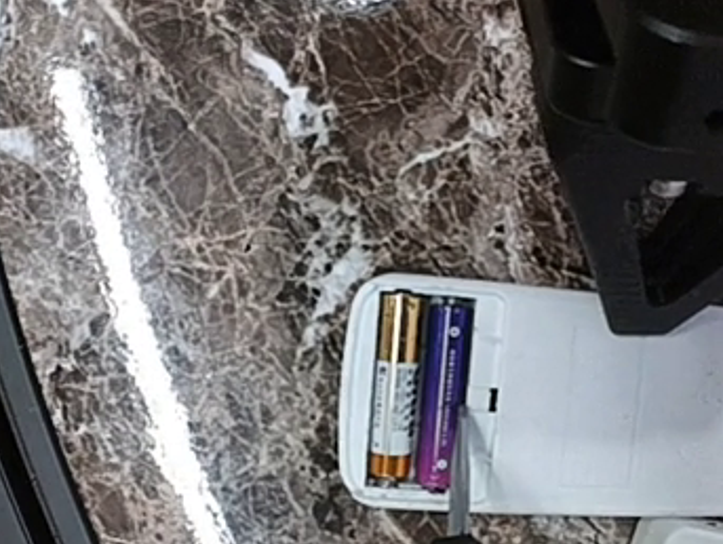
Could you estimate how far the spot at pixel (x=262, y=530) is from the camera? Report lengths in cm.

About 17.3 centimeters.

Based on this photo, what's the distance between the spot at pixel (x=298, y=439) and the spot at pixel (x=152, y=186)? Report lengths in cm.

About 7.2 centimeters.

Is the spot at pixel (x=616, y=222) nearer to the camera than the spot at pixel (x=631, y=123), or the other way round?

The spot at pixel (x=631, y=123).

What depth does the camera see the spot at pixel (x=298, y=439) at? Report lengths in cm.

About 17.3 centimeters.

How far off is the spot at pixel (x=264, y=351) from whoever took this picture? Report lengths in cm.

About 17.4 centimeters.

Camera distance of the spot at pixel (x=152, y=186)? Report lengths in cm.

About 17.4 centimeters.

